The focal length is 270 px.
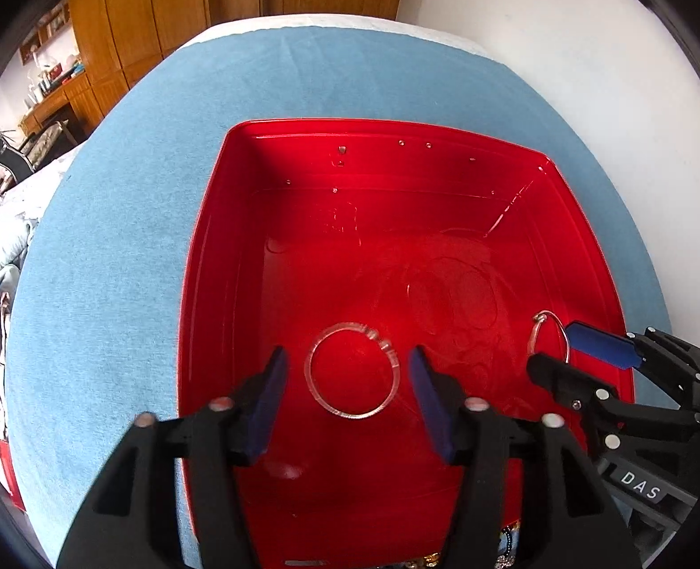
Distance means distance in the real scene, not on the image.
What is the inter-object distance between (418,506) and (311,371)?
10.7 centimetres

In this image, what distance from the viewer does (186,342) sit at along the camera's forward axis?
0.096 m

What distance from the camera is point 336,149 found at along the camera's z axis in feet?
0.563

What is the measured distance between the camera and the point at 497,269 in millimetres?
196

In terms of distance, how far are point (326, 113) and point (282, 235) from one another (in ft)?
0.557

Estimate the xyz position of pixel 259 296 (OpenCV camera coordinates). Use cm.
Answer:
(-5.7, 0.7, 16.7)

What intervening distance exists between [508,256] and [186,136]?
1.131ft

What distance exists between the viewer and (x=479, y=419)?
6.5 centimetres

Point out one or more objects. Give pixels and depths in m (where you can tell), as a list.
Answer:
- silver bangle (353, 370)
- blue cloth (103, 261)
- red plastic tray (206, 270): 0.119 m

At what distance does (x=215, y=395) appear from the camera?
11.5cm

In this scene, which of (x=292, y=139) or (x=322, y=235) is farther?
(x=322, y=235)

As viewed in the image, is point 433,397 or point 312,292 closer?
point 433,397

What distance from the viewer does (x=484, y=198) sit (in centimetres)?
22.5

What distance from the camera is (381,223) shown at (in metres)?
0.200

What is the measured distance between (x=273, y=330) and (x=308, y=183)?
0.114 meters

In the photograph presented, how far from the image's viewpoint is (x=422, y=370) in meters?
0.099

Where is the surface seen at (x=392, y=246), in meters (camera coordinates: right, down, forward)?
(0.030, -0.027, 0.193)

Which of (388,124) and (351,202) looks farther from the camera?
(351,202)
